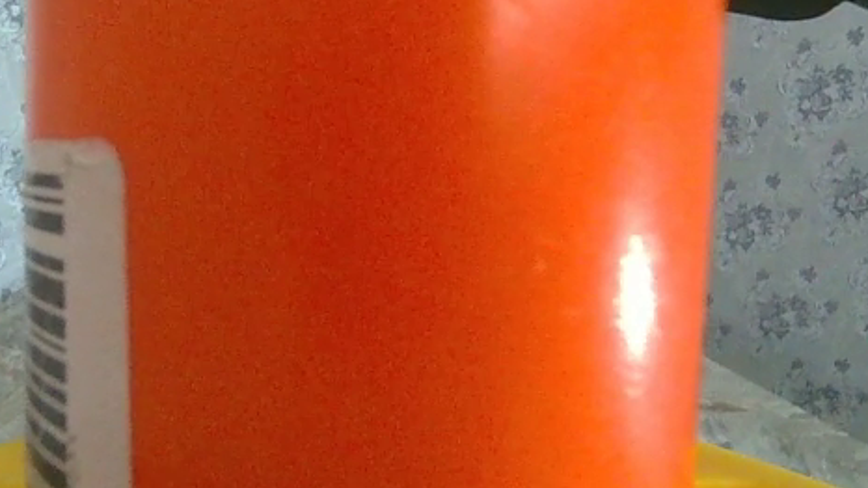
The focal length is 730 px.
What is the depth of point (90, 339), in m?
0.047
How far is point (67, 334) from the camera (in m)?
0.047
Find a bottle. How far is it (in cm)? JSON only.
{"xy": [367, 157], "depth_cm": 4.3}
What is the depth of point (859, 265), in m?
0.590
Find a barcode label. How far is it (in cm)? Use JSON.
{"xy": [79, 380], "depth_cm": 4.8}
